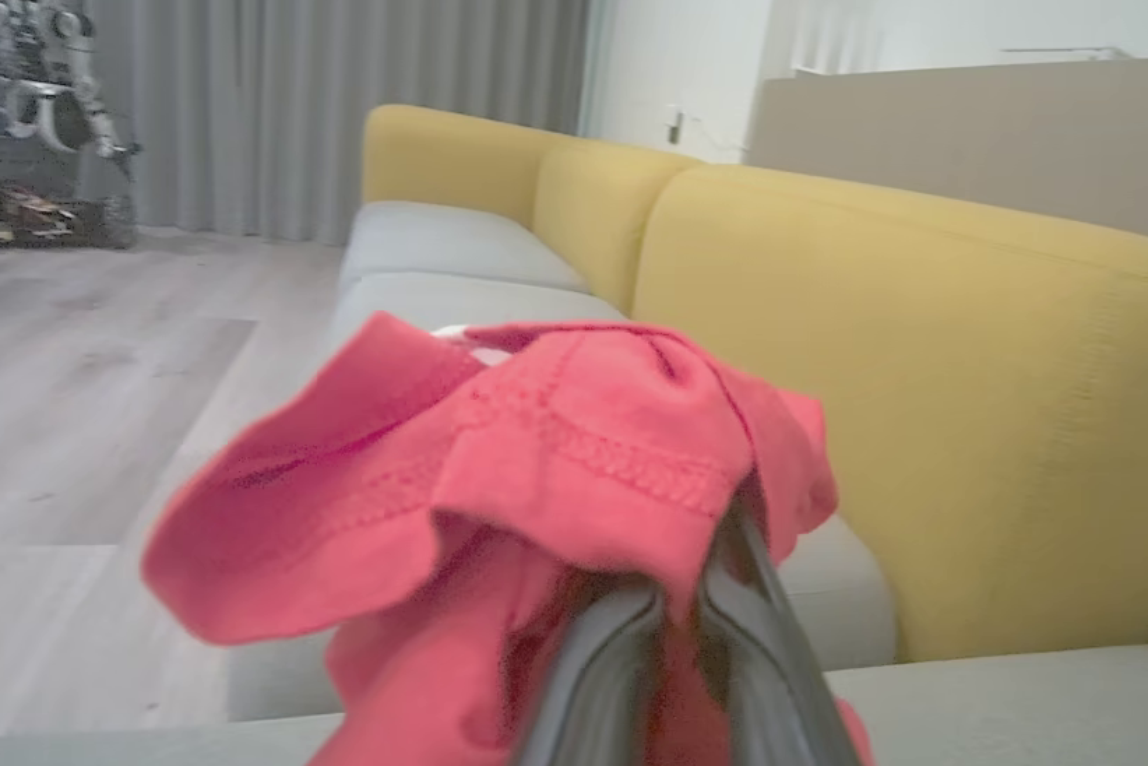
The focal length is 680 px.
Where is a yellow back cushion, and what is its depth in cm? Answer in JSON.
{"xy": [1038, 359], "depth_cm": 58.7}
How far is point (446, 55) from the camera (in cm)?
306.3
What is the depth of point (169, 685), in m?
0.776
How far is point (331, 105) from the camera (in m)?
2.994
